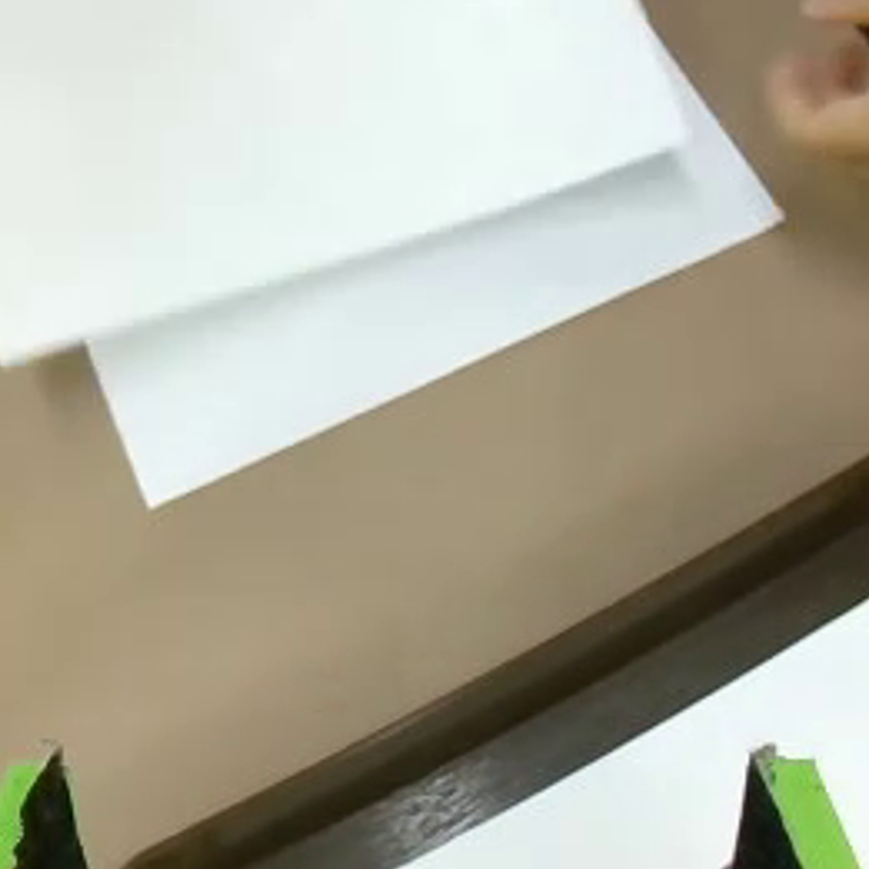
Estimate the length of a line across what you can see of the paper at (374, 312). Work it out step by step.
True span ≈ 29.5 cm
Opposite edges: (122, 438), (728, 137)
Span in the image = √((728 - 122)² + (438 - 137)²) = 677 px
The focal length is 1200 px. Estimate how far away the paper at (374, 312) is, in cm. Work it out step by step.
Depth = focal length × true span / span in the image = 1200 × 29.5 / 677 = 52.3 cm
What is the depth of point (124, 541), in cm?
47.2
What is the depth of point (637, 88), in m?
0.49
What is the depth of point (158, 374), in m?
0.50
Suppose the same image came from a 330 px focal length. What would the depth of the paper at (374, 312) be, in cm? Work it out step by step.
Depth = focal length × true span / span in the image = 330 × 29.5 / 677 = 14.4 cm
